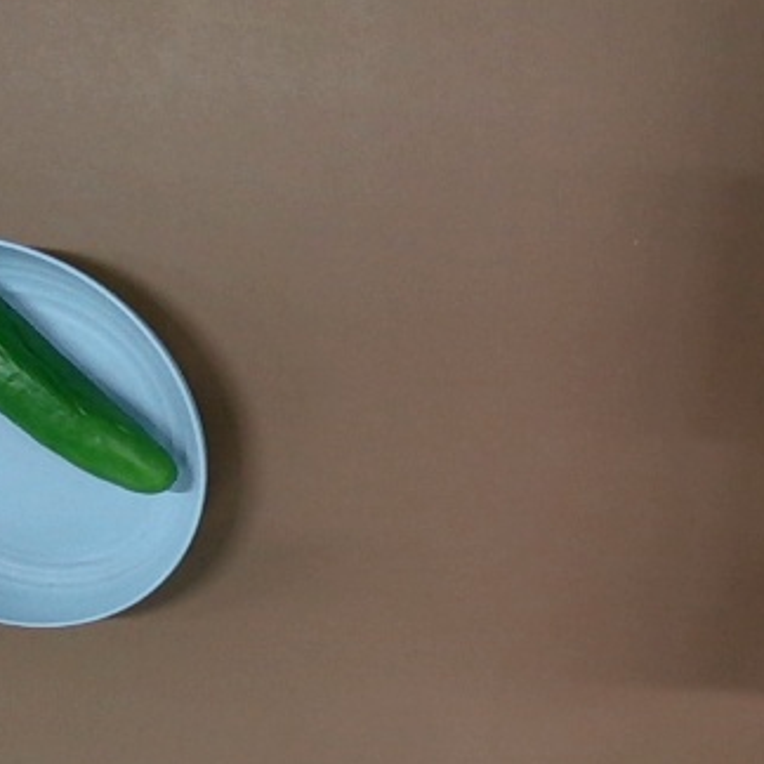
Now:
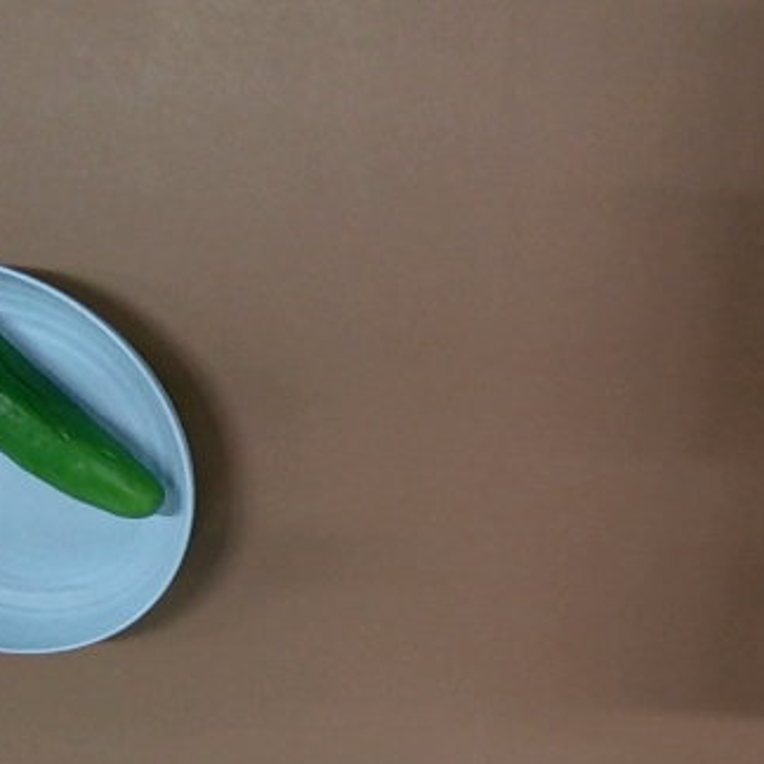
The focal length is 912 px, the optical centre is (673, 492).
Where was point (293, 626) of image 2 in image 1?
[301, 602]
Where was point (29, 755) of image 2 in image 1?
[42, 730]
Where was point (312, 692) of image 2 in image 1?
[319, 667]
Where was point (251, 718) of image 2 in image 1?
[259, 693]
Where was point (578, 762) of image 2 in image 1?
[581, 738]
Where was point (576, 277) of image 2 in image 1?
[579, 258]
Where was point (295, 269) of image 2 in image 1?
[306, 250]
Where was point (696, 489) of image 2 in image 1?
[696, 467]
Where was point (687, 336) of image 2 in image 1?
[687, 316]
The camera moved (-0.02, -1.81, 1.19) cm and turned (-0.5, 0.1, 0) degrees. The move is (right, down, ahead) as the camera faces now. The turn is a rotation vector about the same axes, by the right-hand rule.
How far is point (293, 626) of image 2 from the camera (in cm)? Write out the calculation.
In image 1: (301, 602)
Lens distortion: small
Without the rotation = (301, 602) rotated by (0.5, -0.1, 0) degrees = (300, 594)
Shift in y = 594 - 626 = -32 px
Pixels from centre = 594 - 492 = 102 px
Depth = (focal length · move down - pixels from centre · move ahead) / shift = (912 · (-1.81) - 102 · 1.19) / (-32) = (-1650.72 - 121.38) / (-32) = -1772.1 / (-32) = 55.4 cm
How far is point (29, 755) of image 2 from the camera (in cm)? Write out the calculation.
In image 1: (42, 730)
Lens distortion: too large to triangulate
Depth by eye ≈ 57.1 cm
